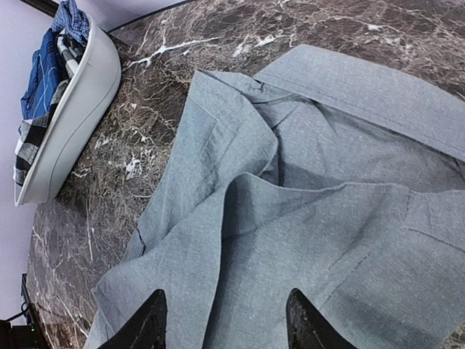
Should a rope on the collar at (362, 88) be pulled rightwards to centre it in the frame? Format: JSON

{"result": "no"}

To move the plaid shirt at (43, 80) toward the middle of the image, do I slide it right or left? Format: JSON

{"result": "right"}

